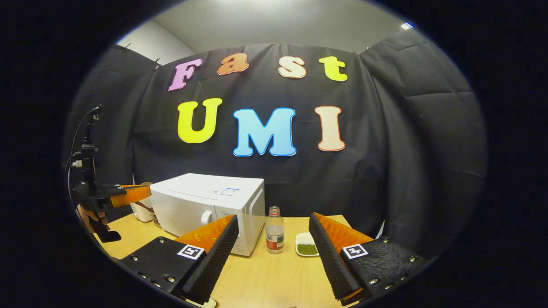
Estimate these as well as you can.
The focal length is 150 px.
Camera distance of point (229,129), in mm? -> 822 mm
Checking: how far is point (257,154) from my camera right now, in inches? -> 31.7 in
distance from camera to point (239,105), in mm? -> 827 mm
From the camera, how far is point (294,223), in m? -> 0.618 m
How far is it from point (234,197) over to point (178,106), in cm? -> 89.6 cm
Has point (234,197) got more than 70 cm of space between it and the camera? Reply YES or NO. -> NO
